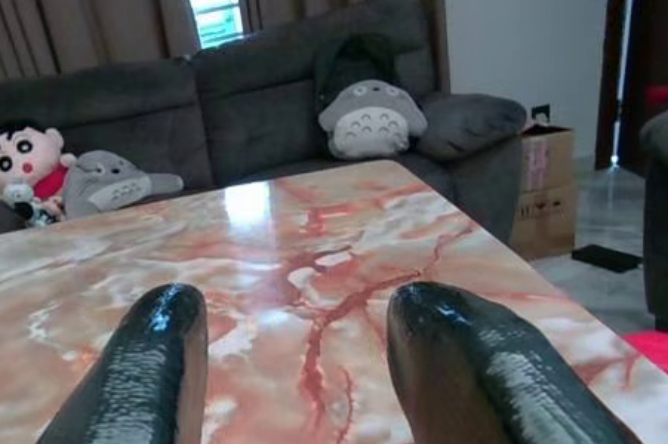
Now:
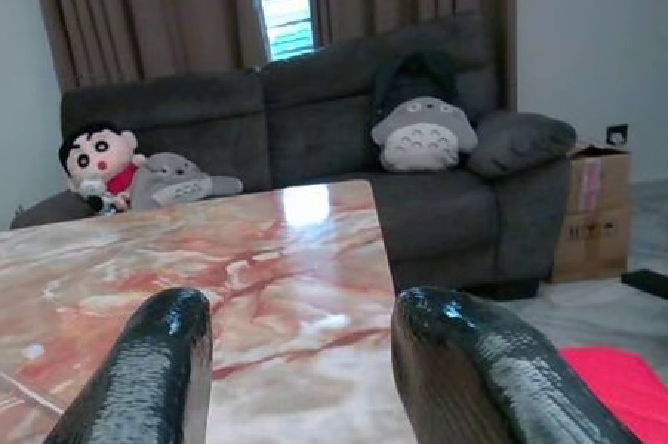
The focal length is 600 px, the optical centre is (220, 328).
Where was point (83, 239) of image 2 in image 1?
[54, 251]
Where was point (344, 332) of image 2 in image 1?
hidden
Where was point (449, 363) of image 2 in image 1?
on the gripper
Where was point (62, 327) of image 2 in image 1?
hidden
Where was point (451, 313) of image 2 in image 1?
on the gripper
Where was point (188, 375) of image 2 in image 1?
on the gripper
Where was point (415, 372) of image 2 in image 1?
on the gripper
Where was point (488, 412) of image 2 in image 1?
on the gripper
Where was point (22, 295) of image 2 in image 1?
out of view
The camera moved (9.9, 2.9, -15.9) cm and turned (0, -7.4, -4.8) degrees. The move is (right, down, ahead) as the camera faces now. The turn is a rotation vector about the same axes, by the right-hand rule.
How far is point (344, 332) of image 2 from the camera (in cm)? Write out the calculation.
In image 1: hidden, so can't triangulate
Estimated depth: about 41.7 cm
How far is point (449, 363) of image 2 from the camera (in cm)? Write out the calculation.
In image 1: it moves with the camera, so can't triangulate
Estimated depth: about 7.4 cm
